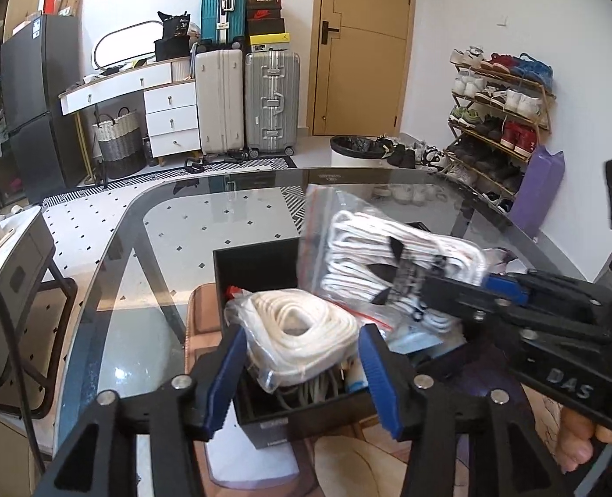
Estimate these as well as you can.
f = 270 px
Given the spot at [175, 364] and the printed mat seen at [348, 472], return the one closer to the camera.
The printed mat seen at [348, 472]
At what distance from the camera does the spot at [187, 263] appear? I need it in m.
Approximately 0.283 m
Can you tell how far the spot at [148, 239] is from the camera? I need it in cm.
Approximately 31.5 cm
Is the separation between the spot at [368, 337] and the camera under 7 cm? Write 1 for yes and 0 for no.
0
